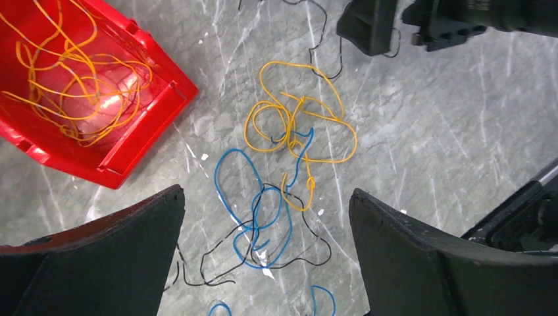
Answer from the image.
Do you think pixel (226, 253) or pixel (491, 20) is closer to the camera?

pixel (491, 20)

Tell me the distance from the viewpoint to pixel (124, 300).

9.1 cm

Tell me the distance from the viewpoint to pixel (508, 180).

38.0 cm

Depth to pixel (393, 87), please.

34.6 cm

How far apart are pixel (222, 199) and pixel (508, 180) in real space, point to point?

37.9 cm

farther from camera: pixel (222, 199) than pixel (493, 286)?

yep

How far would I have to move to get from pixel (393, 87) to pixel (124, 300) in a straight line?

34.6 cm

